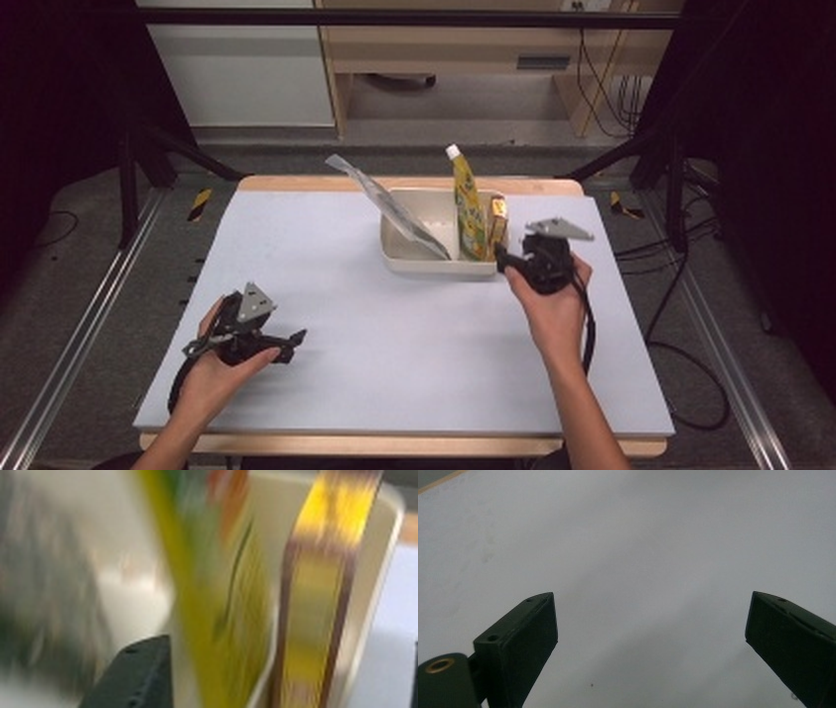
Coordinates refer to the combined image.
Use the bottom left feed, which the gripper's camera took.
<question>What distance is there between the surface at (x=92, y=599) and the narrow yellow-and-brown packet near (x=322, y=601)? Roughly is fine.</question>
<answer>Best guess: 0.13 meters.</answer>
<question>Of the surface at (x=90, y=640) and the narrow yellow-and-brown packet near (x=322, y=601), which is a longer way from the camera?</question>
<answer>Farther: the surface at (x=90, y=640)</answer>
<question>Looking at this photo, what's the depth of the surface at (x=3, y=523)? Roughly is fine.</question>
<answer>I'd estimate 0.23 meters.</answer>
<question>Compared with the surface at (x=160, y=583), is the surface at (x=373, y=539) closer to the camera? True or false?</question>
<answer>true</answer>
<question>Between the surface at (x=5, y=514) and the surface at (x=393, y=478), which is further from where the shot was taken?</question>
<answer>That would be the surface at (x=393, y=478).</answer>
